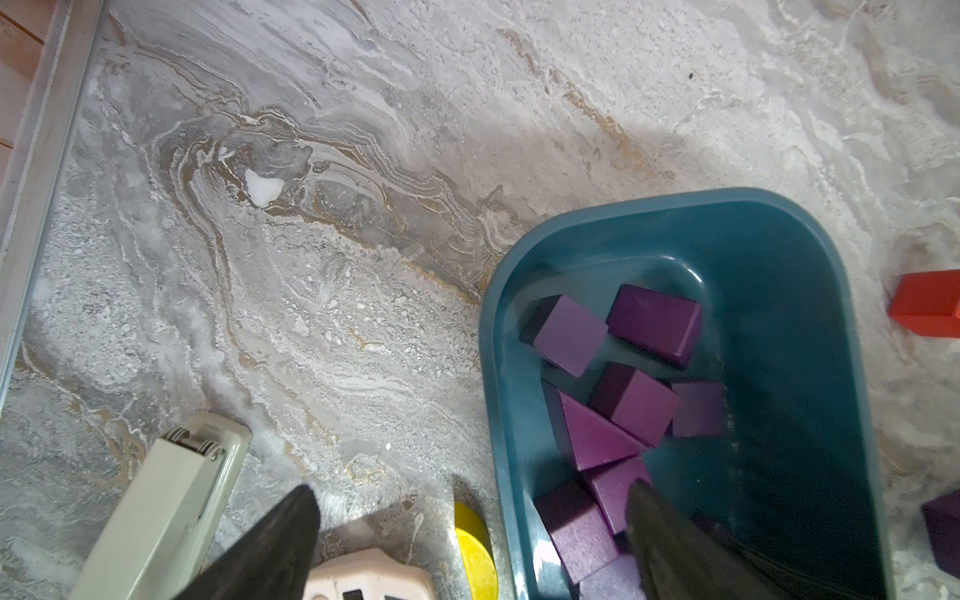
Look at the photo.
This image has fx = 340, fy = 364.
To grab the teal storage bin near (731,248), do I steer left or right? right
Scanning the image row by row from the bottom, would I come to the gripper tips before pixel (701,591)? nope
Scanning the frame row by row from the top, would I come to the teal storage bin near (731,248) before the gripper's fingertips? yep
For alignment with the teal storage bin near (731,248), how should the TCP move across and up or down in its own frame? 13.8 centimeters to the right, 3.3 centimeters up
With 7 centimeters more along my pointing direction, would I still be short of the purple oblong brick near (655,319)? yep
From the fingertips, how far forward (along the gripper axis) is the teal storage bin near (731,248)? 10.9 centimeters
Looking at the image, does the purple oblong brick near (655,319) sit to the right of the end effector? yep
